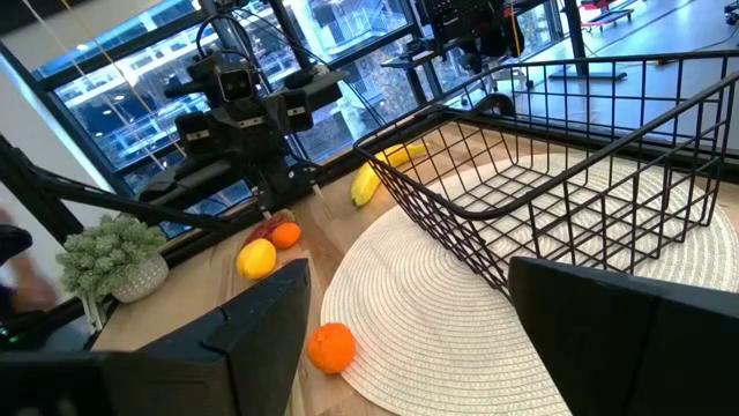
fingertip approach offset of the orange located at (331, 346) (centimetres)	15.8
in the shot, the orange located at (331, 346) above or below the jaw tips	below
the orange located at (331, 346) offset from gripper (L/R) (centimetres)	left 4.8
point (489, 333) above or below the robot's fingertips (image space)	below
